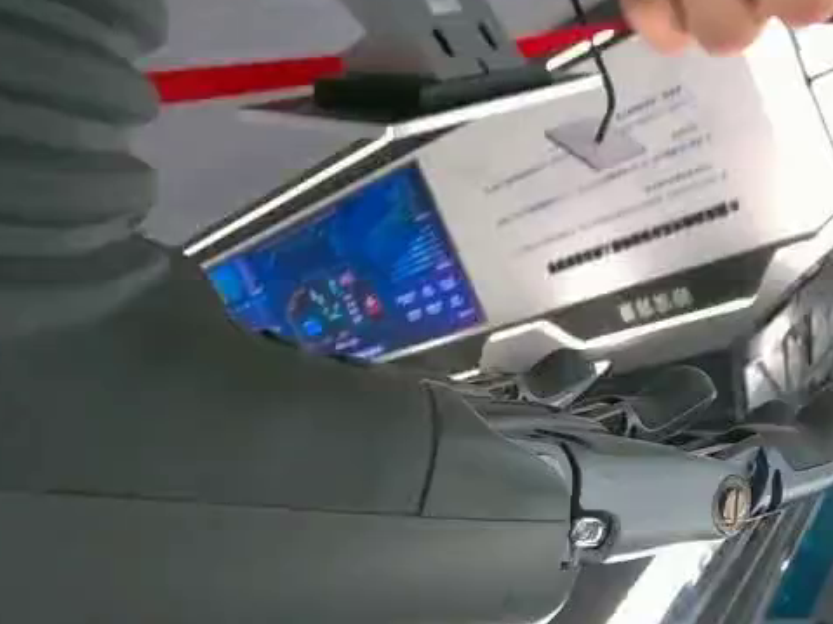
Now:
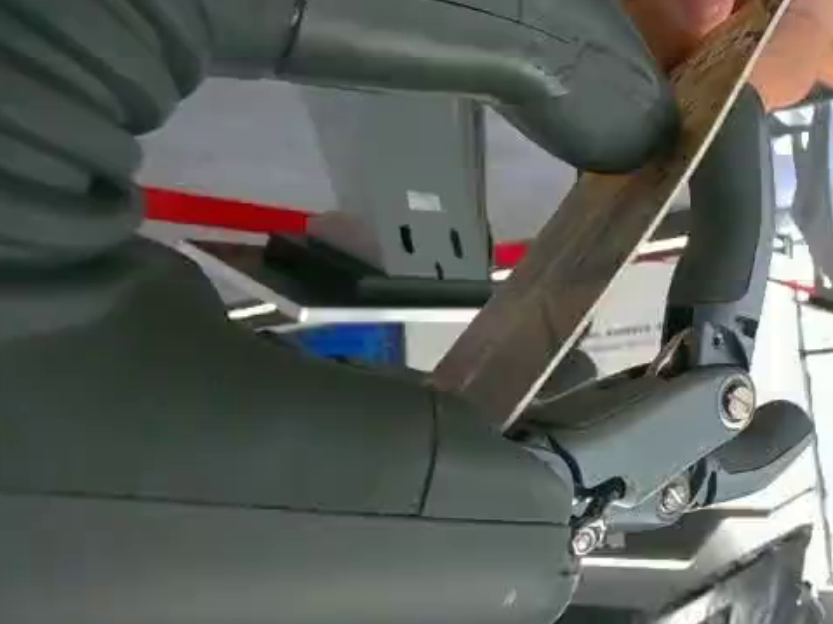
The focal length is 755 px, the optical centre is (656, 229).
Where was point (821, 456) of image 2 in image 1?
out of view
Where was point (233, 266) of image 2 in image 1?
[297, 114]
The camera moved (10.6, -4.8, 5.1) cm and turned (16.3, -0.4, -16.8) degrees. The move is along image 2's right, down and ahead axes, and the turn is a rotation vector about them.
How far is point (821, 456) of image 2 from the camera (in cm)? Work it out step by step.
Match in image 1: out of view, so can't triangulate
Depth: about 515.8 cm
